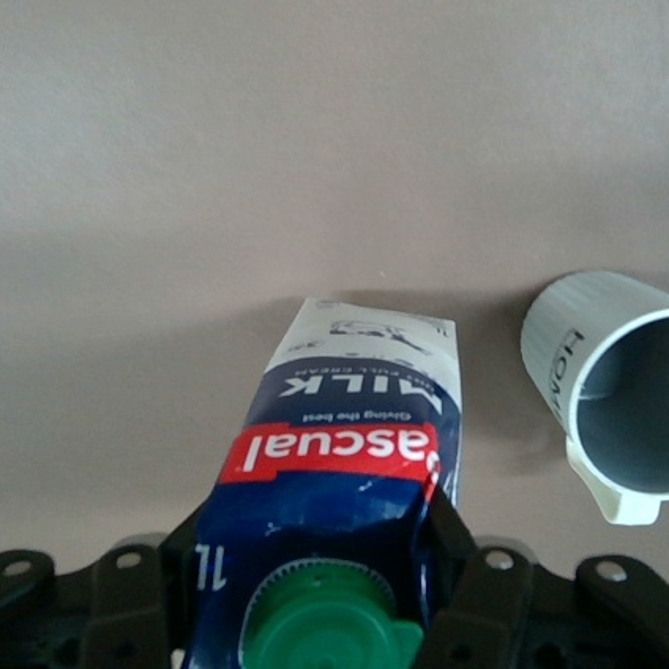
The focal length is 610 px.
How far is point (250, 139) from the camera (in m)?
0.313
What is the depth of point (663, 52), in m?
0.303
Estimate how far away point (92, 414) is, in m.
0.347
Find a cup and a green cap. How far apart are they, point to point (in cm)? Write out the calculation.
Cup: pixel (657, 384), depth ≈ 31.6 cm
Green cap: pixel (324, 617), depth ≈ 11.3 cm
Difference in the image plane ≈ 15.9 cm
Depth difference = 31.6 - 11.3 = 20.3 cm
Distance = √(difference in the image plane² + depth difference²) = √(15.9² + 20.3²) = 25.8 cm
